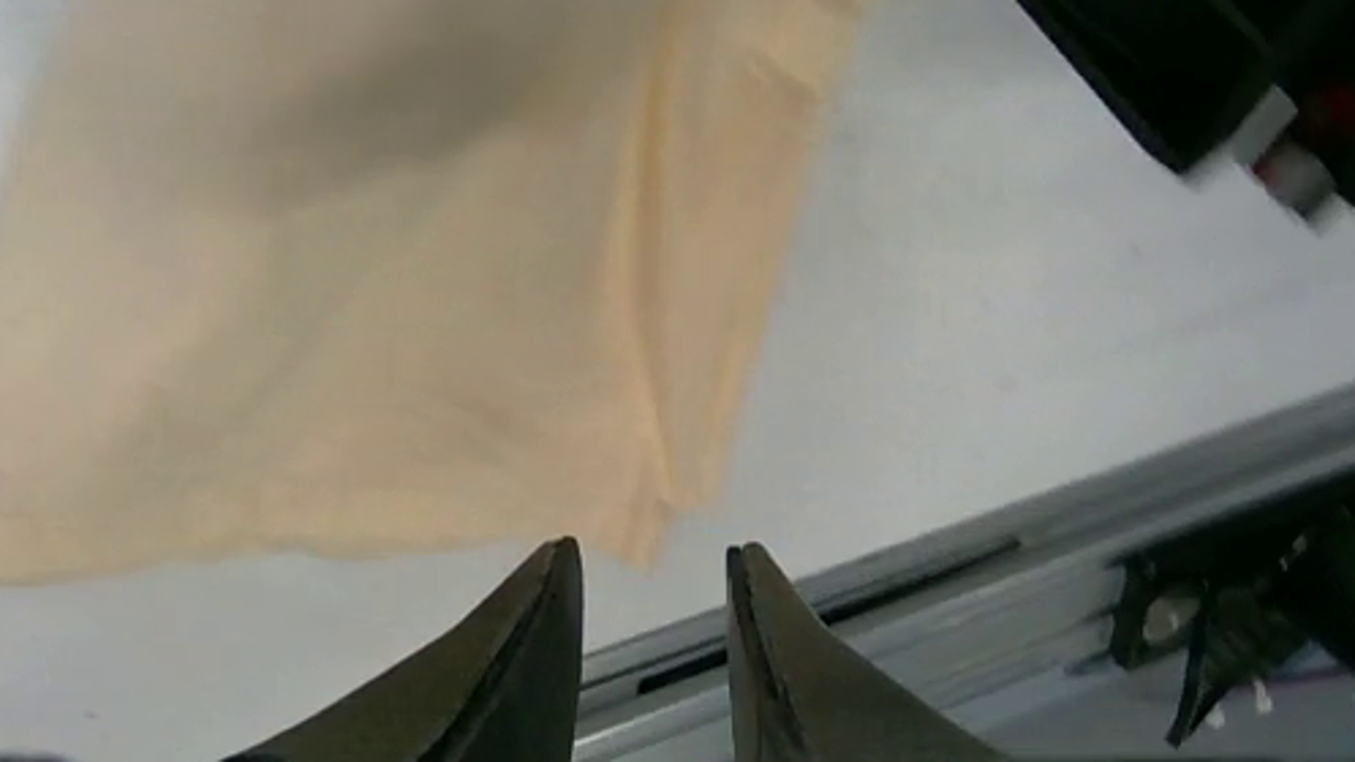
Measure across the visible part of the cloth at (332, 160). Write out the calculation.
Physical span: about 17.5 cm
Edges: (50, 65), (767, 306)
Span in the image = sqrt((767 - 50)^2 + (306 - 65)^2) = 756 px
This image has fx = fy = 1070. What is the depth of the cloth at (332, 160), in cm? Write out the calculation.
Depth = focal length * physical span / span in the image = 1070 * 17.5 / 756 = 24.8 cm
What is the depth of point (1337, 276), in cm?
38.8
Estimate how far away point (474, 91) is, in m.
0.24
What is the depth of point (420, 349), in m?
0.26
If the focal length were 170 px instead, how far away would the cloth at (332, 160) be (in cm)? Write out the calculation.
Depth = focal length * physical span / span in the image = 170 * 17.5 / 756 = 3.9 cm
